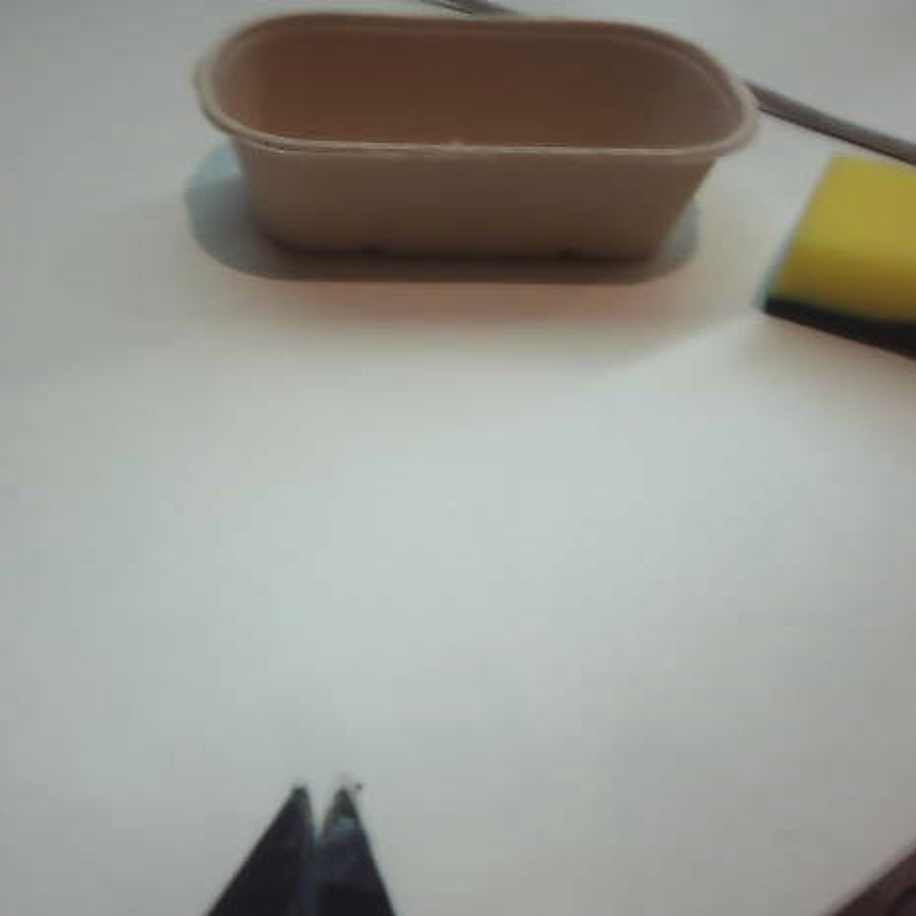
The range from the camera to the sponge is 0.269 metres.
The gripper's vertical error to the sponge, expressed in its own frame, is 0.004 metres up.
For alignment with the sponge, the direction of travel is right.
